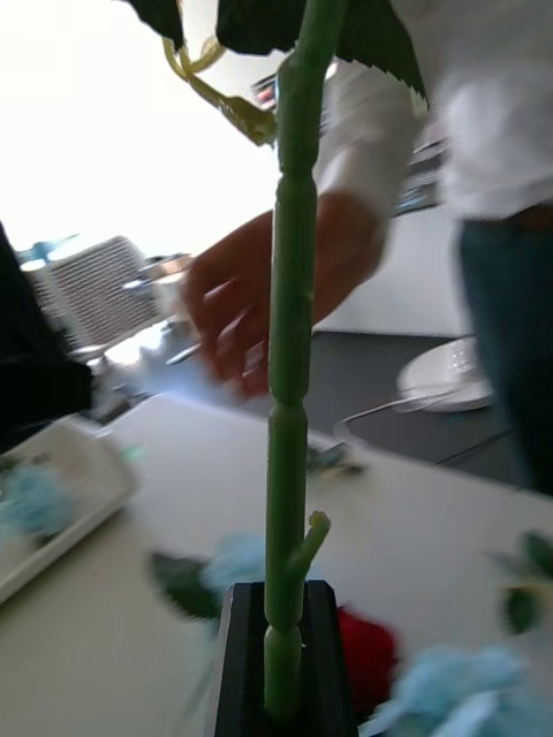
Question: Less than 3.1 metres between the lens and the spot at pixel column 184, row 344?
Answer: no

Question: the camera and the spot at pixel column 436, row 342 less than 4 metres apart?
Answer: yes

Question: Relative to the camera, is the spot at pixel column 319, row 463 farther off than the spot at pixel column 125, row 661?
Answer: yes

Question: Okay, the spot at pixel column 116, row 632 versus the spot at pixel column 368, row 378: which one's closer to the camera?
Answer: the spot at pixel column 116, row 632

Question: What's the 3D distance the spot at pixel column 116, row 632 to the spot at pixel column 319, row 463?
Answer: 0.332 metres

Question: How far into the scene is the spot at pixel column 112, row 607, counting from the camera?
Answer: 0.560 metres

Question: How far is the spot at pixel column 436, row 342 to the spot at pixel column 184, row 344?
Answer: 2.384 metres

